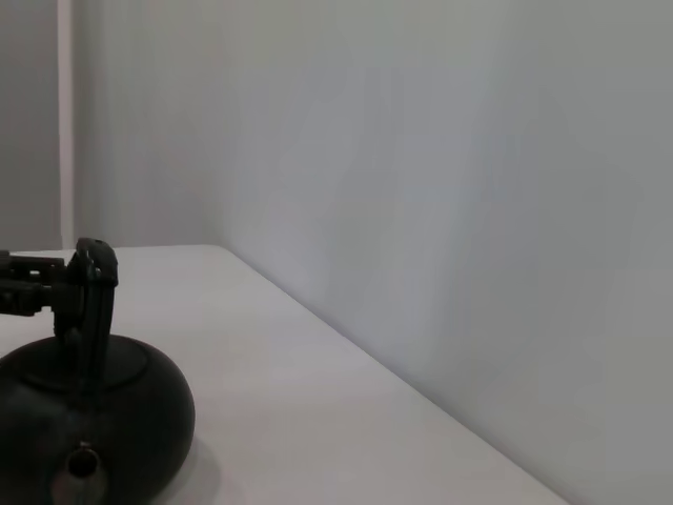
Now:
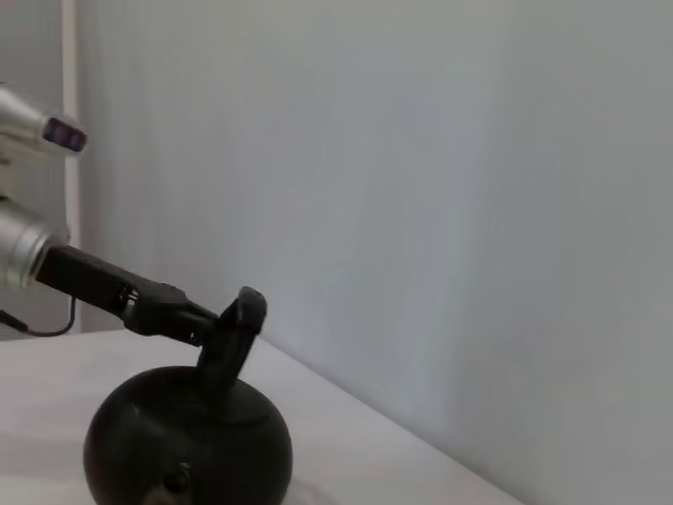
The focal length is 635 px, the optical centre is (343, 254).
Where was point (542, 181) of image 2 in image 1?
[539, 129]
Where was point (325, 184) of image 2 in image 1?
[316, 113]
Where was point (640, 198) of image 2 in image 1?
[640, 156]
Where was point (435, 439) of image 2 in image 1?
[408, 382]
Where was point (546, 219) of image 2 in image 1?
[539, 170]
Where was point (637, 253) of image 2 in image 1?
[630, 213]
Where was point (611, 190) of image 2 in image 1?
[610, 145]
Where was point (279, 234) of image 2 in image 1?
[266, 162]
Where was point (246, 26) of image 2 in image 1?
out of view
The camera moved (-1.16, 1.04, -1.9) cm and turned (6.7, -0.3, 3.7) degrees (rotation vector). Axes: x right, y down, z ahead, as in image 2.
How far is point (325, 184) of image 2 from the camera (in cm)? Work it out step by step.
In image 1: (316, 113)
Lens distortion: small
Corrected for the turn = (316, 113) rotated by (-6.7, 0.3, -3.7) degrees = (313, 191)
Shift in x = 313 - 325 = -12 px
Pixels from centre = 313 - 343 = -30 px
Depth = (focal length × move right - pixels from centre × move ahead) / shift = (635 × (-1.16) - (-30) × (-1.9)) / (-12) = (-736.6 - 57) / (-12) = -793.6 / (-12) = 66.1 cm
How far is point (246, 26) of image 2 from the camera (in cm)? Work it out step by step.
In image 1: out of view, so can't triangulate
Depth ≈ 76.2 cm
